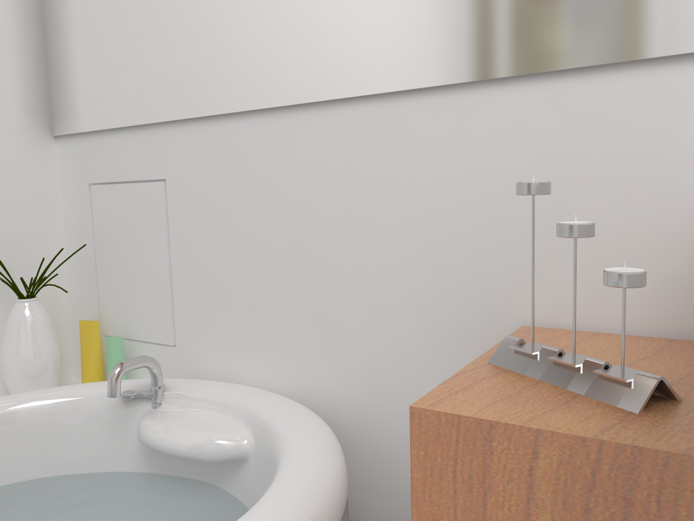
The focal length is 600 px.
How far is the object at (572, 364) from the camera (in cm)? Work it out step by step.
Endpoints: (548, 180), (548, 383)
Actual span ~ 19.3 cm
Span in pixels = 383 - 180 = 203 px
Distance = focal length * actual span / span in pixels = 600 * 19.3 / 203 = 57.0 cm
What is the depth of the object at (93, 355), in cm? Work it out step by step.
Endpoints: (90, 320), (93, 381)
Actual span ~ 13.2 cm
Span in pixels = sqrt((93 - 90)**2 + (381 - 320)**2) = 61 px
Distance = focal length * actual span / span in pixels = 600 * 13.2 / 61 = 129.8 cm
